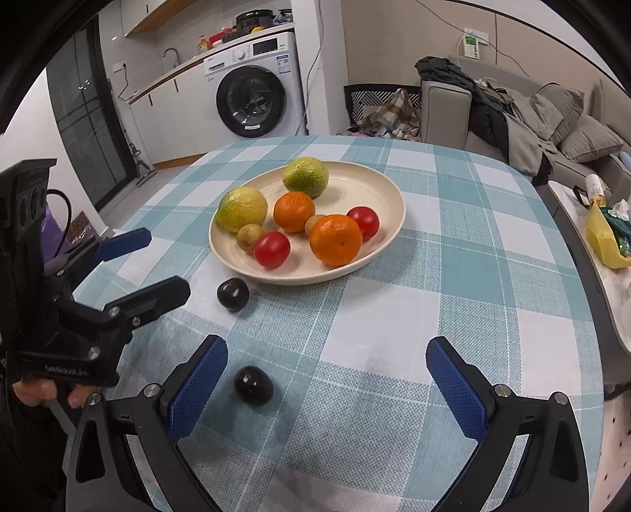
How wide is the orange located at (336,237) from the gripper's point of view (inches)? The orange located at (336,237): about 1.6 inches.
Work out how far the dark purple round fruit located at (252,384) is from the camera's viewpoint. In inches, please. I'd estimate 4.9 inches.
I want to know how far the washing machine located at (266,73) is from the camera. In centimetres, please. It's 90.5 centimetres away.
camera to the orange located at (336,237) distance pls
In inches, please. Somewhere near 6.9 inches.
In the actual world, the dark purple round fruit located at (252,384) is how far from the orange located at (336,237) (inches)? 4.6 inches or so.
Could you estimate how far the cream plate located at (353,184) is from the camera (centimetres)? Around 27.7 centimetres.
